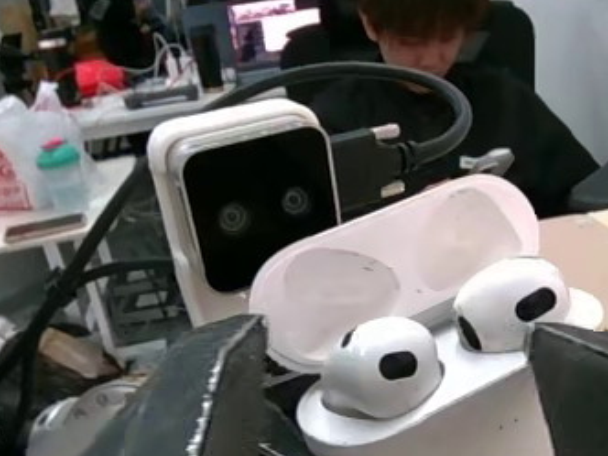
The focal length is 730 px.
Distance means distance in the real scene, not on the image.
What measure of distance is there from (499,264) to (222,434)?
0.086m

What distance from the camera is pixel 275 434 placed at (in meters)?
0.141

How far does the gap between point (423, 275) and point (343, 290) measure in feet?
0.064

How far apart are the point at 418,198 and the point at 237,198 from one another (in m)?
0.046

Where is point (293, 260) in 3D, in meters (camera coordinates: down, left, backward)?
(0.008, 0.002, -0.172)

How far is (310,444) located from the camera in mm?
136

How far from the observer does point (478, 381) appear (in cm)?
12.6

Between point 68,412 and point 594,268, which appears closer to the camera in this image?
point 68,412

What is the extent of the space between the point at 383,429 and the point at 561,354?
0.165 ft

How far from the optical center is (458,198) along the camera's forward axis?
6.92 inches

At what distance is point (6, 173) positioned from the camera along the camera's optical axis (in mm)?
1465

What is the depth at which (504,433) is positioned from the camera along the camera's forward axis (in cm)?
13.0

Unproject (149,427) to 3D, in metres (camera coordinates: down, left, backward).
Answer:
(0.018, 0.014, -0.066)

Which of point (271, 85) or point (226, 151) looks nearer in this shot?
point (226, 151)

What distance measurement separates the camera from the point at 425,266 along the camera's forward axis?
0.172 metres

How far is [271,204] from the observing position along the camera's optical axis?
191mm

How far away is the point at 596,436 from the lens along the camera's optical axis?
0.245 ft

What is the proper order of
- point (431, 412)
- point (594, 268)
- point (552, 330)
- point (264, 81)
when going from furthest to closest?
point (594, 268)
point (264, 81)
point (431, 412)
point (552, 330)

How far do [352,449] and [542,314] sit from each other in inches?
1.67

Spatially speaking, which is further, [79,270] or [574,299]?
[79,270]

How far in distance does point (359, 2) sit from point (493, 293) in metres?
1.066

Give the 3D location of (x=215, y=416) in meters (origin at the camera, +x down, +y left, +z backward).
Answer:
(0.018, 0.008, -0.067)

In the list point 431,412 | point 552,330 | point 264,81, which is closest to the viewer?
point 552,330
